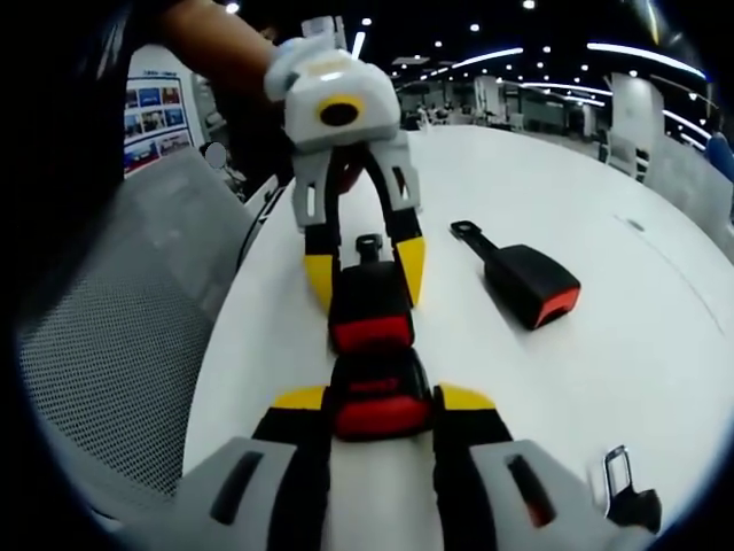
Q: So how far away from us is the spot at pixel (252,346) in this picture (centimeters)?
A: 16.9 centimeters
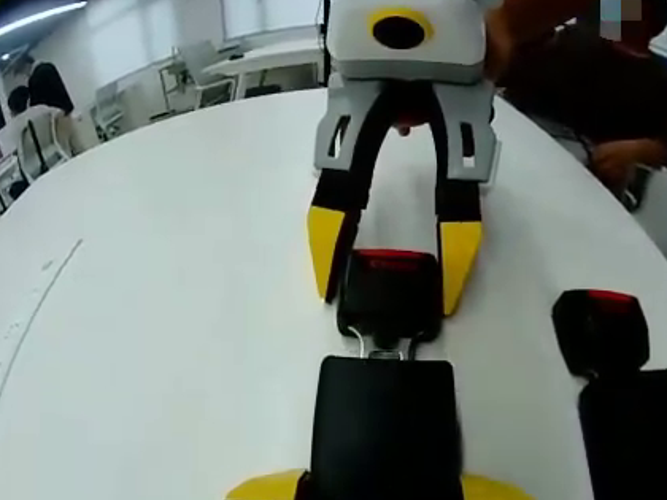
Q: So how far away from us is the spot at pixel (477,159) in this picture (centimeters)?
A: 15.7 centimeters
